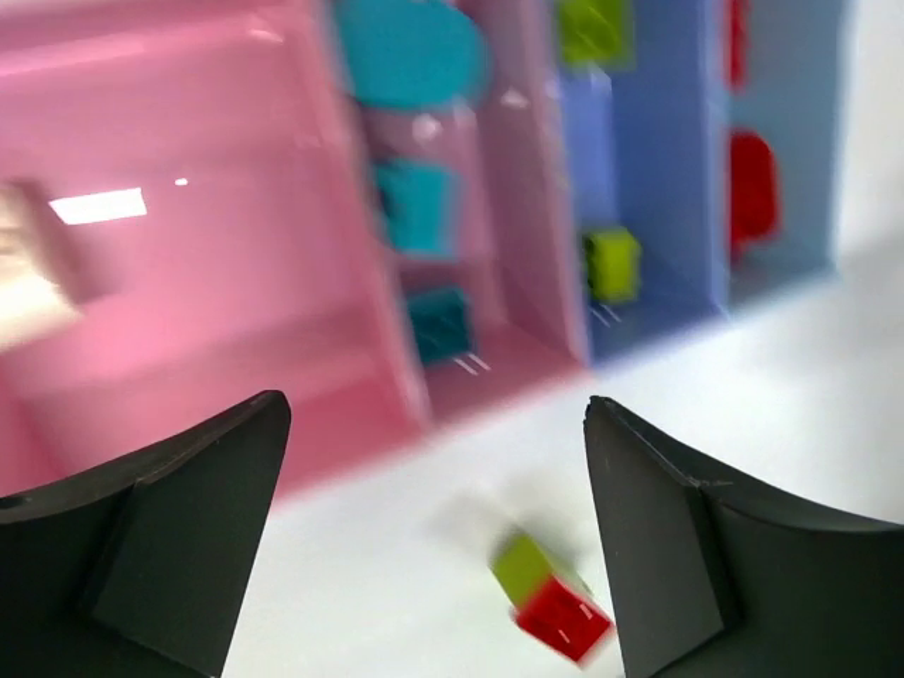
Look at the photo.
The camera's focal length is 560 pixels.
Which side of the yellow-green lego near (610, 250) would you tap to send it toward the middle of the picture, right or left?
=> right
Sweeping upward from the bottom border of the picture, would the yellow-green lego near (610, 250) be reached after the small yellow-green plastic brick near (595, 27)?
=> no
